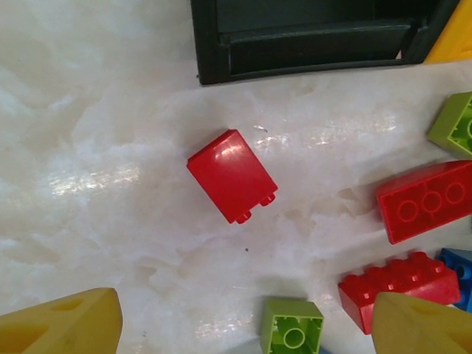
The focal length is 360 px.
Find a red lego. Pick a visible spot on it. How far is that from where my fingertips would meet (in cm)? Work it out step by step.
Where the fingertips would meet: at (247, 308), depth ~ 9.4 cm
Red lego: at (226, 167), depth ~ 18.1 cm
Forward = object depth - fingertip depth = 18.1 - 9.4 = 8.7 cm
Right of the fingertips ~ -0.9 cm
Down from the fingertips ~ -4.0 cm
Straight-line distance = sqrt(forward**2 + right**2 + down**2) = sqrt(8.7**2 + (-0.9)**2 + (-4.0)**2) = 9.6 cm
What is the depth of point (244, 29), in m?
0.200
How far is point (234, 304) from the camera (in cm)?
22.6
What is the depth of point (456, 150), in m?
0.216
